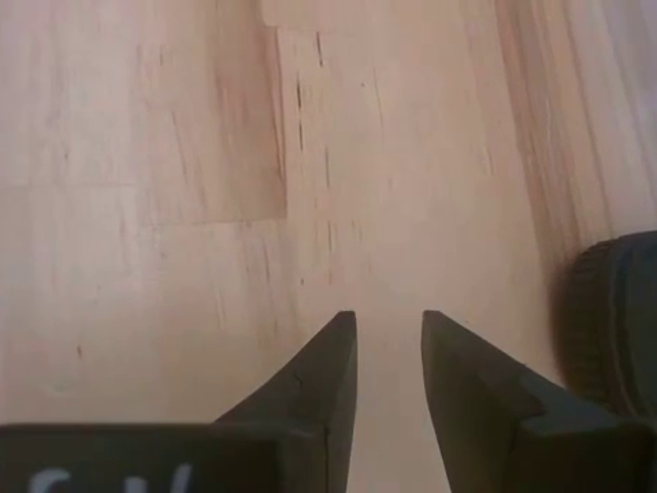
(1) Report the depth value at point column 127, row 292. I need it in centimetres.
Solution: approximately 12.7 centimetres
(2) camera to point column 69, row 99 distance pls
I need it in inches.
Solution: approximately 5.2 inches
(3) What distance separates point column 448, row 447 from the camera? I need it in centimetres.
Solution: approximately 8.6 centimetres
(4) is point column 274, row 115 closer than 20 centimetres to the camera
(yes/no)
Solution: yes
